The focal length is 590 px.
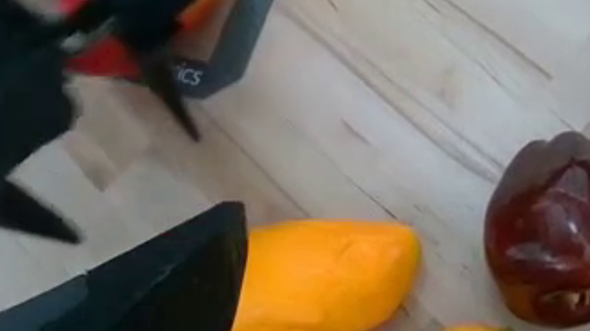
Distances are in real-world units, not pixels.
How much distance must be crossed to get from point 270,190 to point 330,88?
0.225ft

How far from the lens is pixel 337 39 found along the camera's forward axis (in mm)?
357

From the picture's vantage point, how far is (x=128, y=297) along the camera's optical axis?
73 millimetres

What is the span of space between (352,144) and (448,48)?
7.9 cm

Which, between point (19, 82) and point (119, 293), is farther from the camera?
point (19, 82)

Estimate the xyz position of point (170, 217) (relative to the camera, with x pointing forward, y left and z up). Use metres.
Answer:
(0.358, 0.069, -0.029)

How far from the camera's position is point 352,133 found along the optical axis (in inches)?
13.25

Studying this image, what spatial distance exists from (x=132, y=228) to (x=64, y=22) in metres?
0.130

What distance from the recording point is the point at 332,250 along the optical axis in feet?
0.901

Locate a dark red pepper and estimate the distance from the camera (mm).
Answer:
(565,233), 225 mm

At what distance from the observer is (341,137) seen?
1.109ft

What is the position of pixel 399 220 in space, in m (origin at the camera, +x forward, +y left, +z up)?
(0.313, -0.056, -0.029)

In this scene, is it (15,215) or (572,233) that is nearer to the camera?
(572,233)

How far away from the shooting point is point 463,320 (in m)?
0.289

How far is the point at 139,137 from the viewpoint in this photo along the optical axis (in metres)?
0.380

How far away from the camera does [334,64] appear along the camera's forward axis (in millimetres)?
353

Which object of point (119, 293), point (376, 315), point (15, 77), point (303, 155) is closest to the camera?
point (119, 293)

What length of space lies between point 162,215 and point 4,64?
0.507ft
